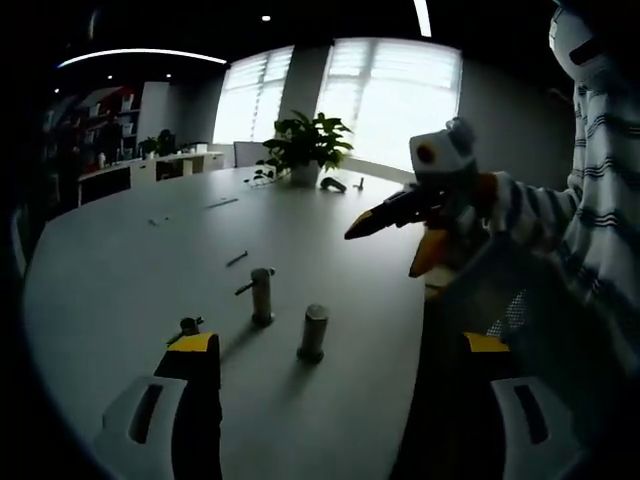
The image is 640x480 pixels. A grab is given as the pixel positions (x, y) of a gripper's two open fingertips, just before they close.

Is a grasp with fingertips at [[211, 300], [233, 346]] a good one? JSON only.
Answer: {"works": false, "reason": "misses"}

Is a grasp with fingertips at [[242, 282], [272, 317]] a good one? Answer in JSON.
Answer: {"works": true}

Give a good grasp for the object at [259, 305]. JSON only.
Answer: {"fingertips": [[230, 298], [285, 302]]}

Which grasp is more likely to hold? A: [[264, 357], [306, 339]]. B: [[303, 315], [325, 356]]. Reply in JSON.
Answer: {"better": "B", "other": "finger_hits_object"}

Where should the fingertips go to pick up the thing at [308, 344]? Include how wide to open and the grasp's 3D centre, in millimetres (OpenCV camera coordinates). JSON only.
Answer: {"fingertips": [[286, 338], [338, 330]], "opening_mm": 51, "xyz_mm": [-19, 82, 180]}

